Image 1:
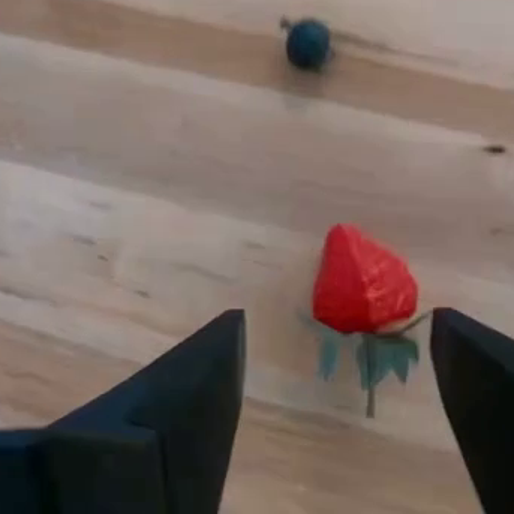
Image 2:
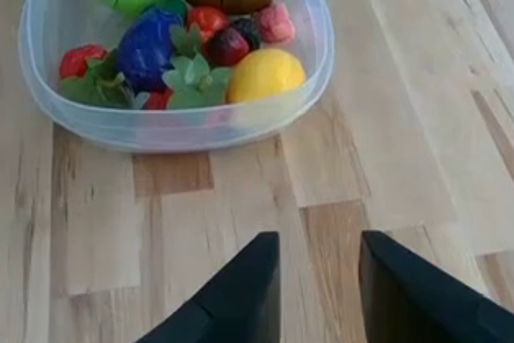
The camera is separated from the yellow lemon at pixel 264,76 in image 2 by 28.6 centimeters.
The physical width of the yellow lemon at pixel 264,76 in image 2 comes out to 4.0 centimeters.
